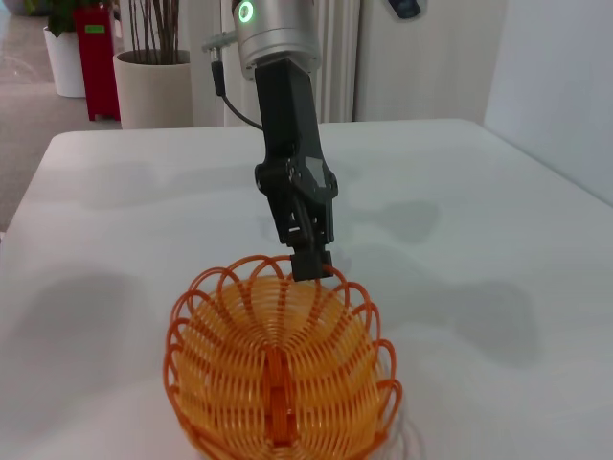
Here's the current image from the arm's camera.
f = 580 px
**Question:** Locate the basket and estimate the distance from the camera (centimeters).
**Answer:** (278, 373), 35.8 centimetres

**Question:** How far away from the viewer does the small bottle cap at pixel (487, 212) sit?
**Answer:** not in view

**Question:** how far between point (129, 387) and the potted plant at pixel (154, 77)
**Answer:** approx. 220.4 centimetres

